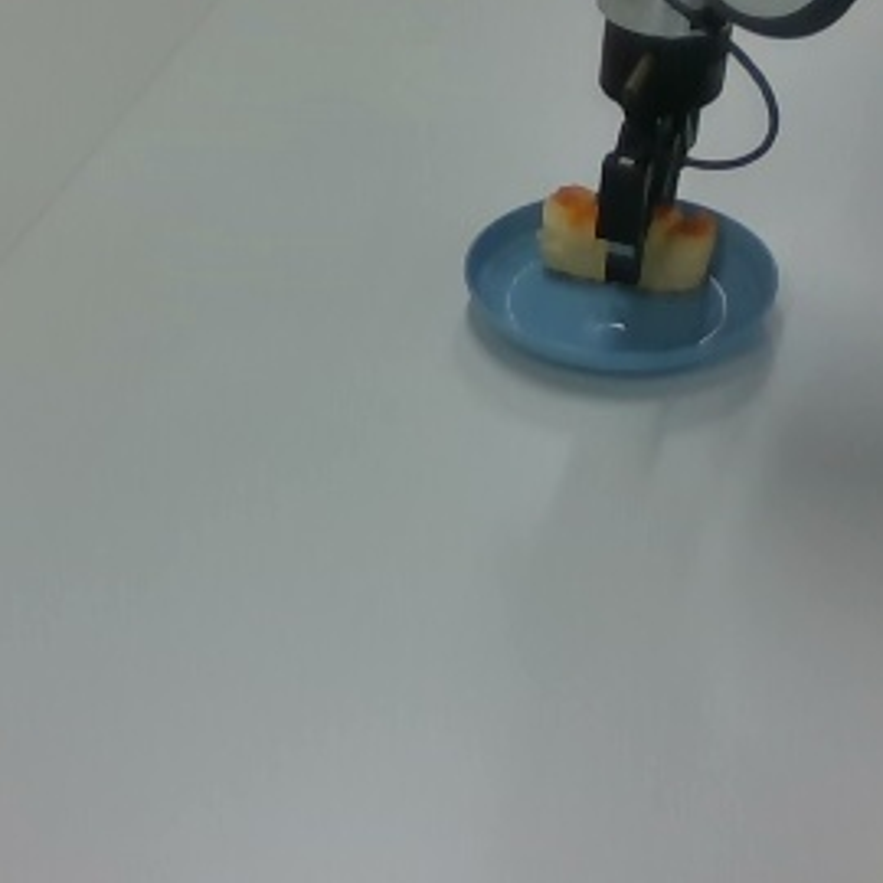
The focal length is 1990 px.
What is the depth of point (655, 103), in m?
1.19
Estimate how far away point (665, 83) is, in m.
1.18
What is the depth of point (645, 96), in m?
1.19
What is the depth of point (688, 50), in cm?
116.3
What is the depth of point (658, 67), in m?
1.17
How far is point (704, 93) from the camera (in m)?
1.19
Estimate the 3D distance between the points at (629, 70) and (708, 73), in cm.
4.6
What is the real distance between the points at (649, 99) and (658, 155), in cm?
4.0
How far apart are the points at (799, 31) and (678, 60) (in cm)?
14.0
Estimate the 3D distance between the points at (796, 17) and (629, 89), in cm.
18.2
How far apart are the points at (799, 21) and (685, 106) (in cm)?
17.3
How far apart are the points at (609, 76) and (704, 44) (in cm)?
6.0
